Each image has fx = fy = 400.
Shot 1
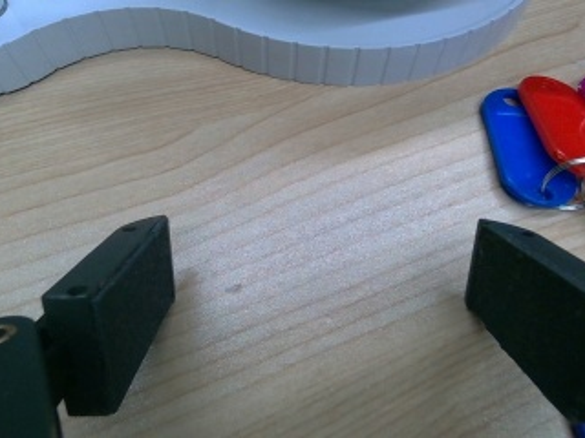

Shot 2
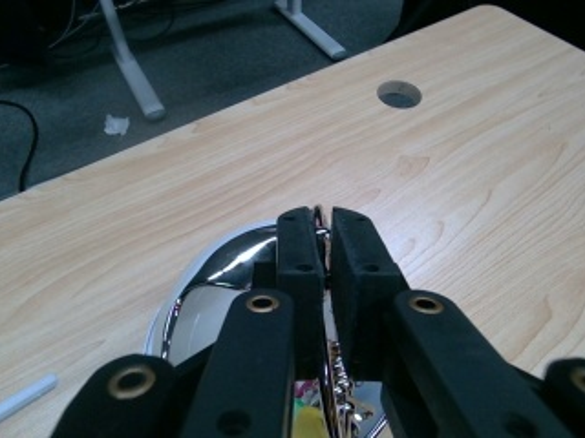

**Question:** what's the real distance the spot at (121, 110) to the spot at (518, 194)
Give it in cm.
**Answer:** 133.0 cm

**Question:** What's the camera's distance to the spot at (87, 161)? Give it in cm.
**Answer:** 122.9 cm

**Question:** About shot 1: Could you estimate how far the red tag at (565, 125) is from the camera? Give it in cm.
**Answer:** 12.2 cm

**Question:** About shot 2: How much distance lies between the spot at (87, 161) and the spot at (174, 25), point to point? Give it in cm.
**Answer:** 81.3 cm

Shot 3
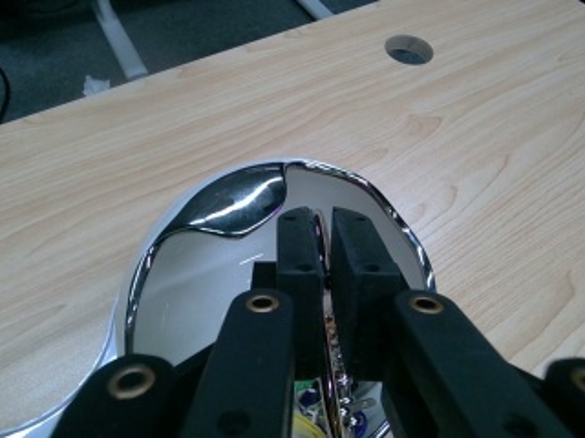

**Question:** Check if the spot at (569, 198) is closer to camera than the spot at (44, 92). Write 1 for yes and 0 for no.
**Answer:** 1

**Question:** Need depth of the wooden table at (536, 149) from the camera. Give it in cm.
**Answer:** 34.2 cm

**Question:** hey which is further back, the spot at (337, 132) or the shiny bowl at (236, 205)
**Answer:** The spot at (337, 132)

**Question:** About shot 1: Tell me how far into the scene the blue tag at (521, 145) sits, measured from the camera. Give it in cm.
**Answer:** 12.4 cm

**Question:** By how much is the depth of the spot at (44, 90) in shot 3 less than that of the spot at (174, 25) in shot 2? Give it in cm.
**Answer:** 47.1 cm

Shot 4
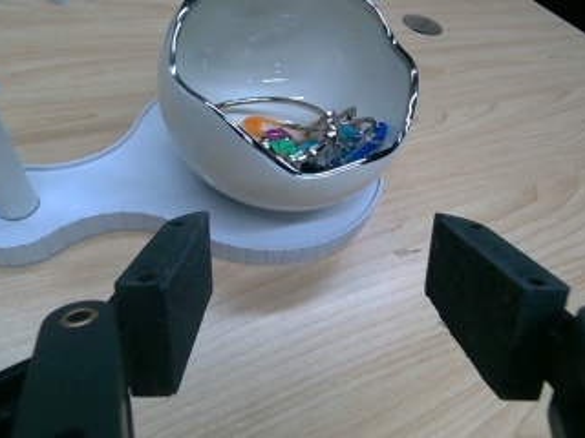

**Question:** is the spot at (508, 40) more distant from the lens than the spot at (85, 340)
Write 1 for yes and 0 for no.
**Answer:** 1

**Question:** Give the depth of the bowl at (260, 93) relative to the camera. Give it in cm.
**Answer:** 26.1 cm

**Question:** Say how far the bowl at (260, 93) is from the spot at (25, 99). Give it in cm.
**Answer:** 16.7 cm

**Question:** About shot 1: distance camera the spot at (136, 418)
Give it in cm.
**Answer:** 8.8 cm

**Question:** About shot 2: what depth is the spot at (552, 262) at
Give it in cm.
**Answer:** 32.9 cm

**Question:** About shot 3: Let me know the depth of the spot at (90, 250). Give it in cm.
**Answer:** 26.0 cm

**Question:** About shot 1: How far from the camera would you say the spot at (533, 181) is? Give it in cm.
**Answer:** 11.7 cm

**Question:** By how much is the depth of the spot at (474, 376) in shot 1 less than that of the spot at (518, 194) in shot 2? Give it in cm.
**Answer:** 27.4 cm

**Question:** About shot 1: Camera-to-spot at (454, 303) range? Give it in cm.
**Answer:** 10.3 cm

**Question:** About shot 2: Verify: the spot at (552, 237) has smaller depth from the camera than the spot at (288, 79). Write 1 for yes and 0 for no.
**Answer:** 1

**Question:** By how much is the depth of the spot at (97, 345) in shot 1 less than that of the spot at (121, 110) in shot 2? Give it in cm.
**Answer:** 130.4 cm

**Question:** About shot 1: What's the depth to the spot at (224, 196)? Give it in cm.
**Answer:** 11.6 cm

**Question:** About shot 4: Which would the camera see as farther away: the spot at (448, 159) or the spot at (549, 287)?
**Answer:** The spot at (448, 159)

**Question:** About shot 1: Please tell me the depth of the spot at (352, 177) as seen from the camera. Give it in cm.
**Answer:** 12.1 cm

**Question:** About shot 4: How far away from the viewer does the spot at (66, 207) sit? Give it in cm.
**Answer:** 20.8 cm

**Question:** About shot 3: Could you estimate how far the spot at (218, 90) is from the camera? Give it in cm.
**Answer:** 35.1 cm

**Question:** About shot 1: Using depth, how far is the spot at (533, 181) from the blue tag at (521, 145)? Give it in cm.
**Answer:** 1.4 cm

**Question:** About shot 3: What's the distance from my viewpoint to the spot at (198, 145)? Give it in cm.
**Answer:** 31.5 cm

